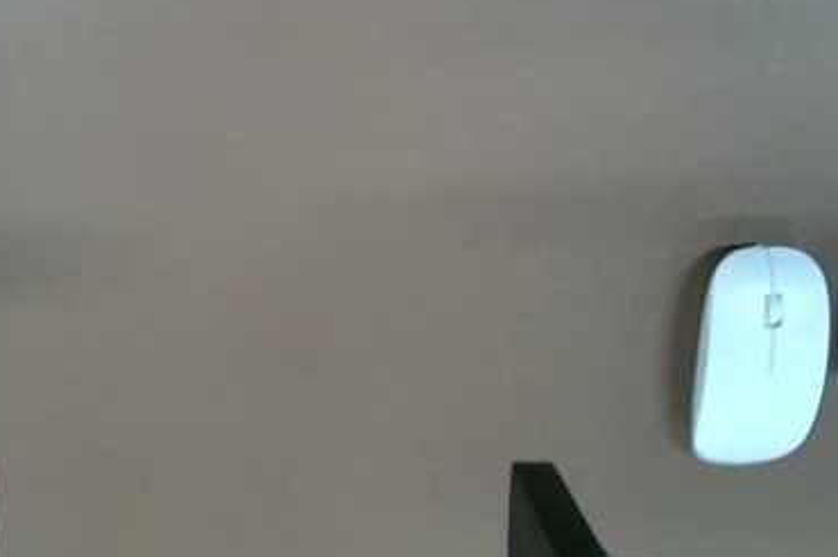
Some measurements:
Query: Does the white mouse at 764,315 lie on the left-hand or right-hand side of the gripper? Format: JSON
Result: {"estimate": "right"}
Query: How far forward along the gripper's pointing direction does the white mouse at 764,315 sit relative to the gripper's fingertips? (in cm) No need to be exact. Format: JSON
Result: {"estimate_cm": 24}
